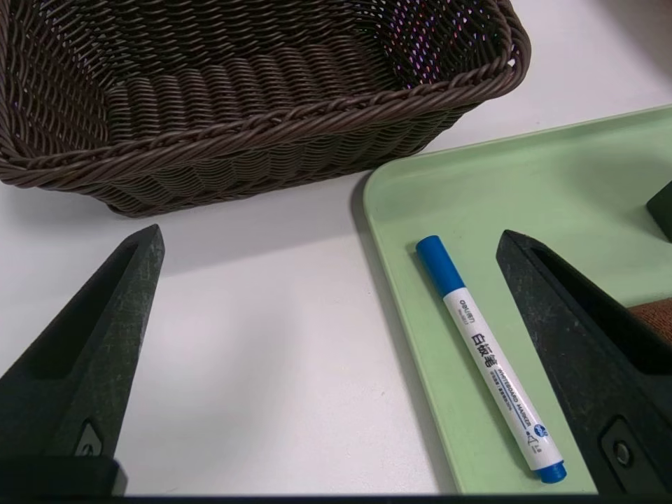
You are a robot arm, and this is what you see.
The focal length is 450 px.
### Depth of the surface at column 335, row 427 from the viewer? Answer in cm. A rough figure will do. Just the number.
25

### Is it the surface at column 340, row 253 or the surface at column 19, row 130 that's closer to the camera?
surface at column 19, row 130

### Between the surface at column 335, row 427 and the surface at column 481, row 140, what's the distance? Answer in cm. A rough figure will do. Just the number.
23

